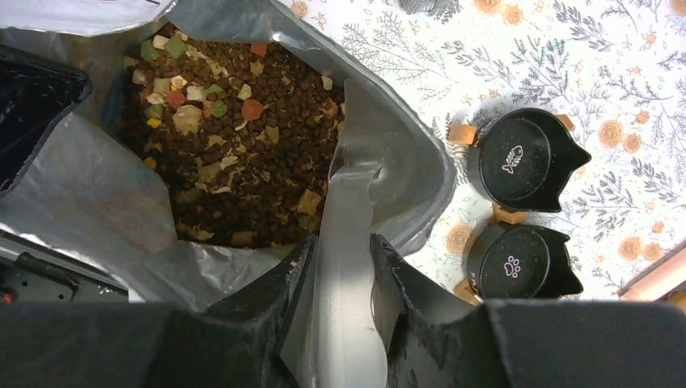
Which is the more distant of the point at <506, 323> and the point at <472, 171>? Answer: The point at <472, 171> is farther.
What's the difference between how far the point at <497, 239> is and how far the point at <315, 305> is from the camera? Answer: 324 mm more distance.
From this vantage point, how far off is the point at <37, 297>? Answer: The depth is 408 mm.
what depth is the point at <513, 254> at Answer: Looks like 474 mm.
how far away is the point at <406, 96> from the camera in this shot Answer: The depth is 445 mm.
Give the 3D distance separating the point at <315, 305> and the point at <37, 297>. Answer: They're about 461 mm apart.
